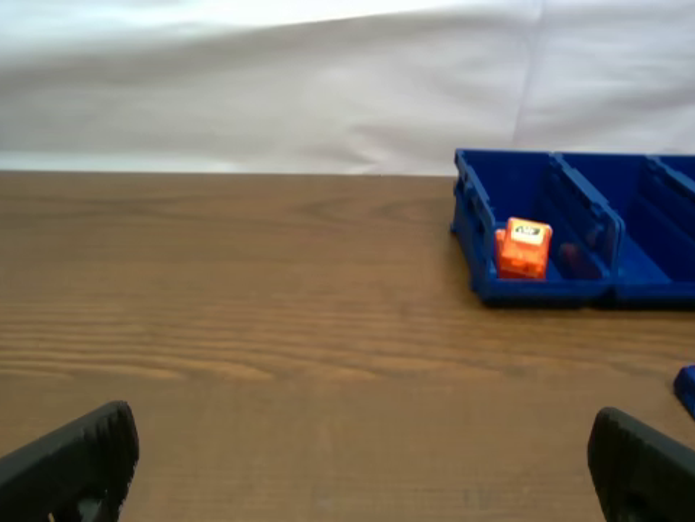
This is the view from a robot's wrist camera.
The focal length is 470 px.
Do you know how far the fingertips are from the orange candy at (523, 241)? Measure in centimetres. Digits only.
33.0
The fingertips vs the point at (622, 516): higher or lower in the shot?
higher
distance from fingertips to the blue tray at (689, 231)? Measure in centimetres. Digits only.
42.9
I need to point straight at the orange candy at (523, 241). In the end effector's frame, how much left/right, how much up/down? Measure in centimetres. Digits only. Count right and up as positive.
(12.2, -8.5)
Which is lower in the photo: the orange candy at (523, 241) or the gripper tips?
the gripper tips
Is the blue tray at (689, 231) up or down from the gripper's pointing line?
down
